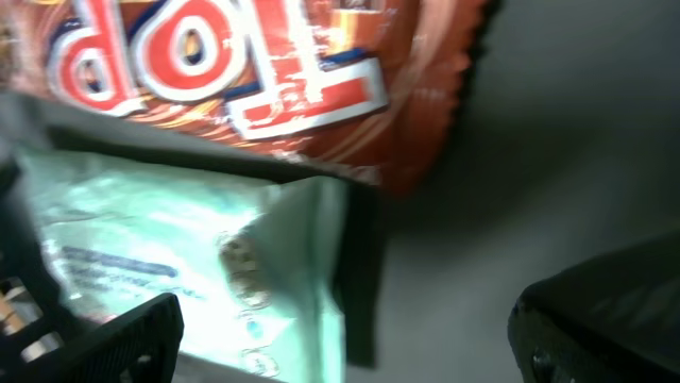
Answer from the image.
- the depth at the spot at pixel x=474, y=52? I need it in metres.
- 0.072 metres
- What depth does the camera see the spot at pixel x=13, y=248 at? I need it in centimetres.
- 16.0 centimetres
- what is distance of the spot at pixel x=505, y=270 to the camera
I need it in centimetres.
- 9.1 centimetres
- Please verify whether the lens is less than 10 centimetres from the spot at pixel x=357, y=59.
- Yes
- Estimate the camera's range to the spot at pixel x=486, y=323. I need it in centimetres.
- 10.0 centimetres
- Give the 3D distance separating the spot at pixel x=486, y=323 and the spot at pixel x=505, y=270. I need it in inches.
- 0.8 inches
